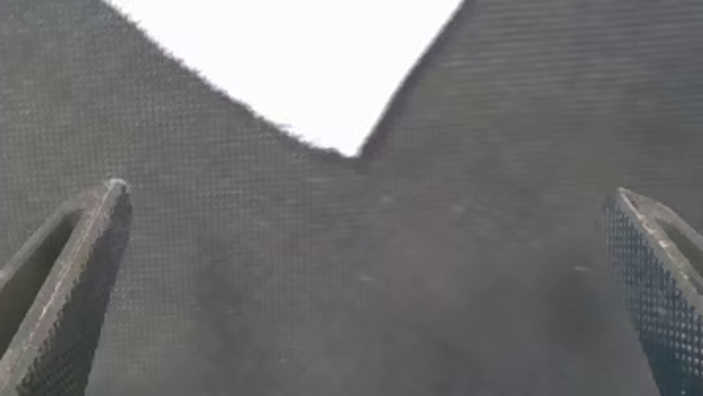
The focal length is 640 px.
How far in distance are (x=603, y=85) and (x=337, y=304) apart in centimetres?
9.3

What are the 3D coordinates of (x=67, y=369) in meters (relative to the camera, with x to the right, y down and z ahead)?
(-0.045, 0.027, 0.097)

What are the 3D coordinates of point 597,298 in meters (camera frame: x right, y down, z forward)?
(0.071, 0.029, 0.188)

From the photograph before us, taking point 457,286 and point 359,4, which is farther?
point 457,286

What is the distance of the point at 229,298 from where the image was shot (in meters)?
0.182

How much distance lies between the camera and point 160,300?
0.182 m

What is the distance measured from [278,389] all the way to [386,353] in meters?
0.034

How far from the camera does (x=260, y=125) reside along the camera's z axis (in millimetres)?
172

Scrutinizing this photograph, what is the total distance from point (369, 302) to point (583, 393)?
0.072 meters

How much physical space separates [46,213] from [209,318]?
0.179 ft

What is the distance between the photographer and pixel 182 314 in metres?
0.183

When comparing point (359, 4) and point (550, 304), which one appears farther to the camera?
point (550, 304)

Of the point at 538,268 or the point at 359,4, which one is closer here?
the point at 359,4

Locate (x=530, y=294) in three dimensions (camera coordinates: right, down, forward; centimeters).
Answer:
(5.1, 2.8, 18.6)

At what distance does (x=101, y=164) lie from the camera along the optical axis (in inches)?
6.78

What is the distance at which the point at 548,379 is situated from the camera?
0.192m

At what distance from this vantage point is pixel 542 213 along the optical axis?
18.1 cm

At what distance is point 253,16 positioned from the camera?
16.4cm

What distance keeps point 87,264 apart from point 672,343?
0.098m

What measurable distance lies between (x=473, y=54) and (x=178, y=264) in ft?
0.325

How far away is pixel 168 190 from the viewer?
17.5cm
